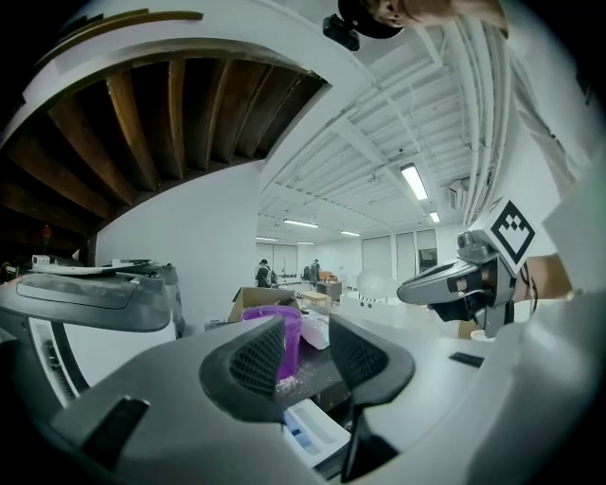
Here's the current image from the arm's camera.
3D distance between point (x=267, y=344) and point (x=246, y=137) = 179 cm
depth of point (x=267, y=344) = 8 cm
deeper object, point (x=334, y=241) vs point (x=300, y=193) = Point (x=334, y=241)
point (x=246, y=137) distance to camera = 125 cm
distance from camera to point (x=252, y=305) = 116 cm
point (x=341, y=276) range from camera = 561 cm
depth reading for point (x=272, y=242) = 516 cm
